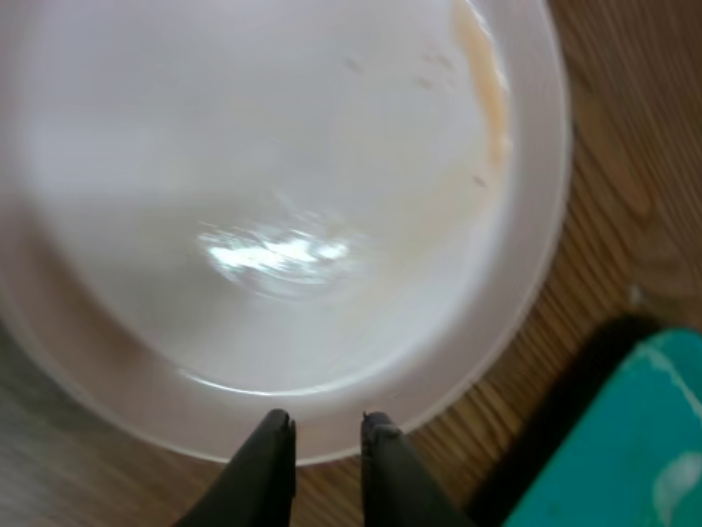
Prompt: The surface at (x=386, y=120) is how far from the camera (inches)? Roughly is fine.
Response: 7 inches

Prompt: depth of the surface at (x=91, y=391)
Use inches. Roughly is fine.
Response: 6 inches

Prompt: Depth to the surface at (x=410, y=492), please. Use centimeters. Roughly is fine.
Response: 6 centimeters

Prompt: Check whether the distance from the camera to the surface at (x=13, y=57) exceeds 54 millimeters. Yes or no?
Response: yes

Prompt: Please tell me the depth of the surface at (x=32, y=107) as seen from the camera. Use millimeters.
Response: 117 millimeters

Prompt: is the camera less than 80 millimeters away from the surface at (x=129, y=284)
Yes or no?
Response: no

